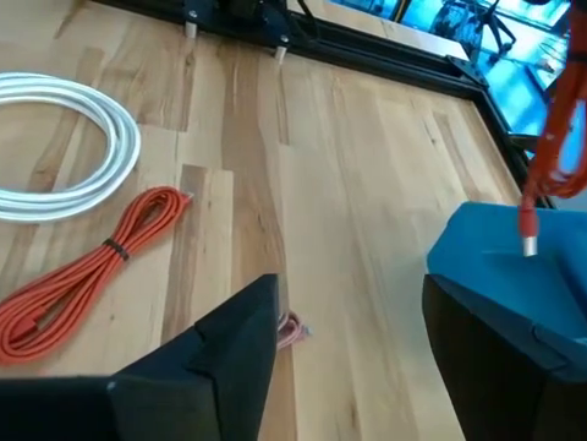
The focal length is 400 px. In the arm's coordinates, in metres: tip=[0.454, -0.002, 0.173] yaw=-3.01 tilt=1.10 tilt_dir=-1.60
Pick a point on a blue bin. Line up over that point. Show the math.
Blue bin: pixel (574, 288)
Going straight down, the gripper lands at: (248, 438)
Gap right in the picture ≈ 0.324 m
Gap up in the picture ≈ 0.162 m
Picture right, in the arm's axes = (cos(yaw), sin(yaw)) = (cos(-3.01), sin(-3.01)) = (-0.991, -0.131)
Picture up, in the arm's axes = (-sin(yaw), cos(yaw)) = (0.131, -0.991)
Move = gap right × picture right + gap up × picture up = 0.324 × (-0.991, -0.131) + 0.162 × (0.131, -0.991) = (-0.300, -0.203) m
New position = tip + move = (0.454, -0.002) + (-0.300, -0.203) = (0.154, -0.205) m
Length of the move = √((-0.300)² + (-0.203)²) = 0.362 m
Lined up before the move (within 0.02 m)? 0.362 ≥ 0.02, so no
